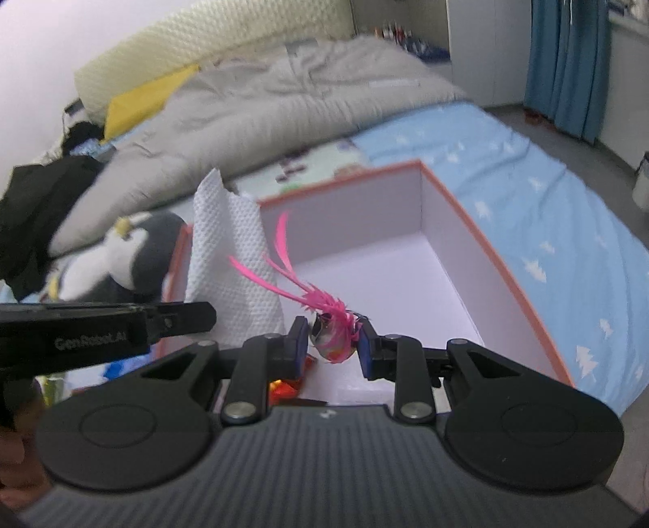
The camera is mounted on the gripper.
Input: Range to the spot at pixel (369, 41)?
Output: Approximately 106 cm
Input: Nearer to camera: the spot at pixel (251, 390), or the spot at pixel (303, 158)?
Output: The spot at pixel (251, 390)
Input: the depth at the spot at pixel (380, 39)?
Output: Approximately 107 cm
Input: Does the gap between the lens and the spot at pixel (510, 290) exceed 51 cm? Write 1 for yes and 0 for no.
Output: 0
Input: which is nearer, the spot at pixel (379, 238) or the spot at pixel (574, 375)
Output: The spot at pixel (574, 375)
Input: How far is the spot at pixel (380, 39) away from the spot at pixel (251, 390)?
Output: Approximately 141 cm
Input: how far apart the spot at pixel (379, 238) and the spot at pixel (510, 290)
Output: Approximately 22 cm
